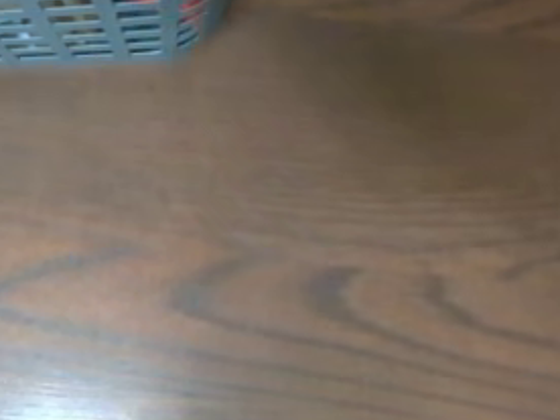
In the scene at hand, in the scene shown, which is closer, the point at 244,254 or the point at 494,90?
the point at 244,254

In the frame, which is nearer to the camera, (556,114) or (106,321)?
(106,321)

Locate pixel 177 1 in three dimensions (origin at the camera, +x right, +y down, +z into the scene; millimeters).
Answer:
(-55, -110, 344)

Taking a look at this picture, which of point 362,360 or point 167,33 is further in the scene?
point 362,360

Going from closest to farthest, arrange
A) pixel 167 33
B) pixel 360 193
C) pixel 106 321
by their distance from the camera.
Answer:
pixel 167 33
pixel 106 321
pixel 360 193

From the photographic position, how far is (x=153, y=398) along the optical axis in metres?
0.44

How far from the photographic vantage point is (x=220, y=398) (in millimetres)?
442

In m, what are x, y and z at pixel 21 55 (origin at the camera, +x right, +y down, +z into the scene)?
(-0.176, -0.105, 0.430)

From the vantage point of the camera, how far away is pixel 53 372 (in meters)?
0.43

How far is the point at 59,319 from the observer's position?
1.431 feet

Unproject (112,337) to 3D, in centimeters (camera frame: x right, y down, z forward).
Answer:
(-11.5, 8.8, 43.9)

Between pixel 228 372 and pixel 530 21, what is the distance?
1.097 ft

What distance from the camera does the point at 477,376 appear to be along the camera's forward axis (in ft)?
1.52

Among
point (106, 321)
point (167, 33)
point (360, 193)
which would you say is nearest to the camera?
point (167, 33)

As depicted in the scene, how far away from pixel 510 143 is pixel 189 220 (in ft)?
0.77

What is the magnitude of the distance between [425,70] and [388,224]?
116 millimetres

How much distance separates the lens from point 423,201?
478 millimetres

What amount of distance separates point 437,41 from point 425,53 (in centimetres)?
1.3

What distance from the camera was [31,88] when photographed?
0.46 m

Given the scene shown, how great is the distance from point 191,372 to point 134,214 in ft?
0.38

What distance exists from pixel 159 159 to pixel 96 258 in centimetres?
8.3

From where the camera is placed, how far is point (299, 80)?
18.94 inches

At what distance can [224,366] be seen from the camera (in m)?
0.45
